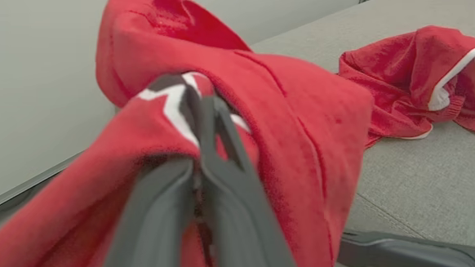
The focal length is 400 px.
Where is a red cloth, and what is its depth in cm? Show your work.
Location: (429, 71)
Edge pixels: (418, 29), (426, 135)
Size in the image = √((426 - 418)² + (135 - 29)²) = 106 px
Real size ≈ 12.3 cm
Depth = focal length × real size / size in the image = 400 × 12.3 / 106 = 46.4 cm
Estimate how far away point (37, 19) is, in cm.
63.2
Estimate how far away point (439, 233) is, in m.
0.376
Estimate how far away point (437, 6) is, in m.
0.878
